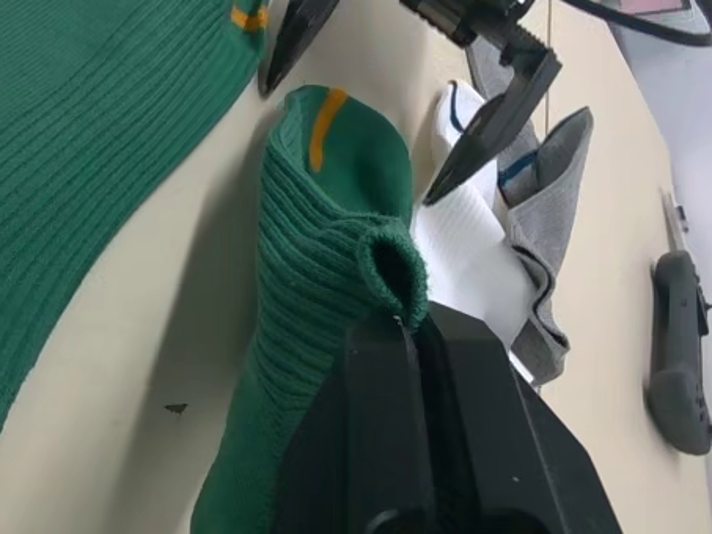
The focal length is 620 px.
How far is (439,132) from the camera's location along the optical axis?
1.019 ft

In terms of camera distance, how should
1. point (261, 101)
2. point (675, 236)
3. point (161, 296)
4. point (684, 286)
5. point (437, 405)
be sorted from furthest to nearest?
1. point (675, 236)
2. point (684, 286)
3. point (261, 101)
4. point (161, 296)
5. point (437, 405)

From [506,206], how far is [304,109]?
0.638 ft

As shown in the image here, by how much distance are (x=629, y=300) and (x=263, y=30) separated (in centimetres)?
43.6

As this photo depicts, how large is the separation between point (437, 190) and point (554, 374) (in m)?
0.109

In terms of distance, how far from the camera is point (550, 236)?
34.9 centimetres

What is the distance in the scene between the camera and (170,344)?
0.174 metres

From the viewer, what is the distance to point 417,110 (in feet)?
1.026

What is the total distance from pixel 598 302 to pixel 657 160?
396 mm

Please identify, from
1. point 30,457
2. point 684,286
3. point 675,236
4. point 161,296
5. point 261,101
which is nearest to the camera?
point 30,457

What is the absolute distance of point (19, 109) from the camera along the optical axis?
0.147 meters

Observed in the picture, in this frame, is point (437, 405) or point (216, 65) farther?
point (216, 65)

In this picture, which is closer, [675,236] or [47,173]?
[47,173]

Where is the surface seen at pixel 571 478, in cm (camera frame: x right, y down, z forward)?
(2.2, 2.2, 6.4)

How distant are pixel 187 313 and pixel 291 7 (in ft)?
0.400

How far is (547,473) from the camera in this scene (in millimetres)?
62

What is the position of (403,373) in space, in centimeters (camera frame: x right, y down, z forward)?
(0.5, 1.2, 7.2)

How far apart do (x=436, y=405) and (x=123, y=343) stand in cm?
11.4

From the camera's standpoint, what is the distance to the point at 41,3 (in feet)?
0.516

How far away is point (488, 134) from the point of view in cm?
24.2

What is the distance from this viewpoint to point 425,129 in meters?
0.315

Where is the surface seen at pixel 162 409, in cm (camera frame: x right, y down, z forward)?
(-5.2, 3.9, 16.7)
